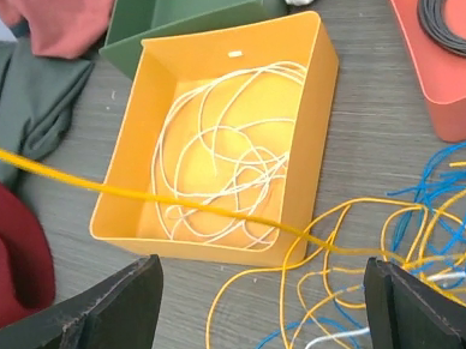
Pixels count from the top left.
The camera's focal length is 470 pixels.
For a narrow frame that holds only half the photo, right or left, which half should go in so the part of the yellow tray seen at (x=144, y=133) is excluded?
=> right
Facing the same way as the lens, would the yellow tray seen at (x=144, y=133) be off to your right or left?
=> left
